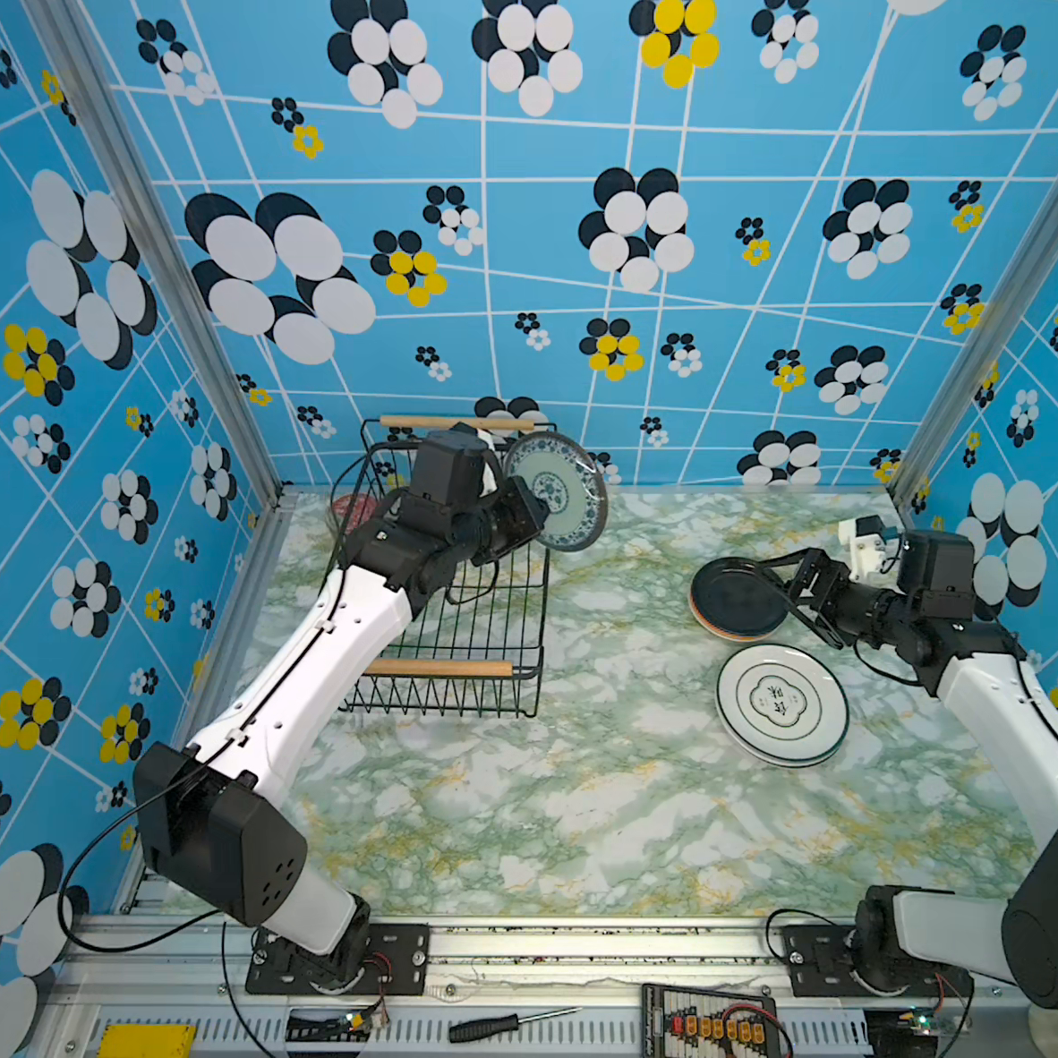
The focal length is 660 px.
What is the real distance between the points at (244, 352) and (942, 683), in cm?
104.7
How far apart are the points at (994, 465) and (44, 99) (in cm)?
131.7
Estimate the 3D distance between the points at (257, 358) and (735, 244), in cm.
74.6
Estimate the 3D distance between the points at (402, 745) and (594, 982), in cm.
37.8
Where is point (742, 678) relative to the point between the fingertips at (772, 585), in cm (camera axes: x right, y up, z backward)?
-0.2, -14.0, -12.1
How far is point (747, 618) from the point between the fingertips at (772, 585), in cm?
19.3
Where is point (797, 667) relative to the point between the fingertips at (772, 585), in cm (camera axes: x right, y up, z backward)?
7.8, -12.5, -12.5
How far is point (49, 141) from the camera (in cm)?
72.3
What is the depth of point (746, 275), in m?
0.946
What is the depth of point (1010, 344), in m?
0.985
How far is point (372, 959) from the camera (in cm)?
74.5
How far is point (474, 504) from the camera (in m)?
0.618
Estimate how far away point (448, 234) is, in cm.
90.8
